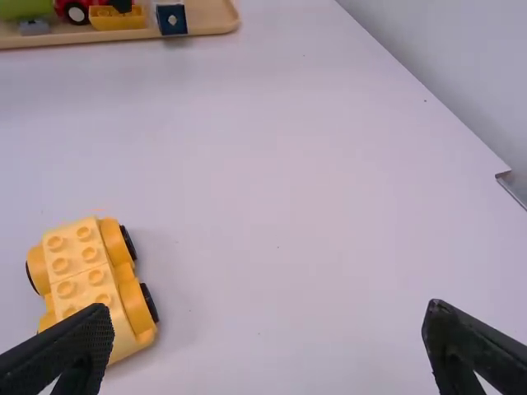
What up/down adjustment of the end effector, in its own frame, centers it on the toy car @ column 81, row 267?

Move the gripper 0.042 metres down.

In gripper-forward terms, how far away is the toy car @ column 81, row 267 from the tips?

Still 0.080 metres.

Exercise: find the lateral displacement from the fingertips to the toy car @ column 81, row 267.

0.107 metres to the left, more or less.

